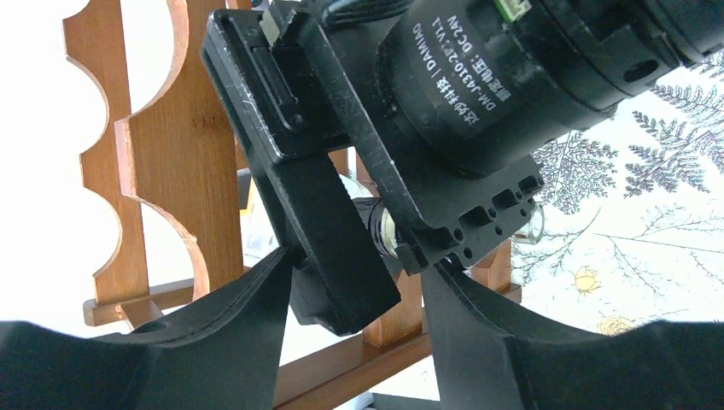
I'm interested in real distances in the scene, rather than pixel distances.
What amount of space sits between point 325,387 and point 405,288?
0.07 meters

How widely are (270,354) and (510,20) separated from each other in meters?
0.11

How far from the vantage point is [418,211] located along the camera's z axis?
9.8cm

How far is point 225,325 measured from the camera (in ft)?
0.25

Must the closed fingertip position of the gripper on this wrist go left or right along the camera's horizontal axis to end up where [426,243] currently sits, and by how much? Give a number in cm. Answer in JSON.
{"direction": "right", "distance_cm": 2.0}

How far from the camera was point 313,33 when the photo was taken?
10.4cm

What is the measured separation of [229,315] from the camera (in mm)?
81

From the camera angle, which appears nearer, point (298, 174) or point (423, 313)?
point (298, 174)

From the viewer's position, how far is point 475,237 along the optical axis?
116mm

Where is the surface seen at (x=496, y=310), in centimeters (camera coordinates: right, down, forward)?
(3.0, 2.3, 8.4)

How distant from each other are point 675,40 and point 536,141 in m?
0.03

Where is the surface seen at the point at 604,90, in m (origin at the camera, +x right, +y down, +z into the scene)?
(0.052, -0.026, 0.079)

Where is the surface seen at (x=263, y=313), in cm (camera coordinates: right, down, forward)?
(-2.8, 2.9, 10.3)

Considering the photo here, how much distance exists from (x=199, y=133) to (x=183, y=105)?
0.01 metres

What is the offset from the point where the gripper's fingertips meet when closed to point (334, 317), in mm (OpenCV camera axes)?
(-7, 13, -40)

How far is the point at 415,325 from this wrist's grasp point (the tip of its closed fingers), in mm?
92

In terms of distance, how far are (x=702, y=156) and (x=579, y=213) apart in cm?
7.3

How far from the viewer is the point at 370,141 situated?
0.10 m

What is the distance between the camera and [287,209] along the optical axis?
0.10m

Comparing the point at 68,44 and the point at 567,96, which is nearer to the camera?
the point at 567,96

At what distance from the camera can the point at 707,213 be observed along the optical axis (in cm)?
20.8

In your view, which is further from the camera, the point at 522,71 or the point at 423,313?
the point at 423,313

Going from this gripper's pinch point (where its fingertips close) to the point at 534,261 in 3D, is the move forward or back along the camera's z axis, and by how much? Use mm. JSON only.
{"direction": "forward", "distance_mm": 137}

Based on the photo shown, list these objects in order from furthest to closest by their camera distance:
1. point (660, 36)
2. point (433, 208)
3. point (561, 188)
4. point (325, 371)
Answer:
point (561, 188)
point (325, 371)
point (433, 208)
point (660, 36)

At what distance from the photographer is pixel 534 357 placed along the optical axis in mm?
52

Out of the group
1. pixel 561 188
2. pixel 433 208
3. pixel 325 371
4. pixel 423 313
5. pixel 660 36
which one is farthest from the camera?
pixel 561 188
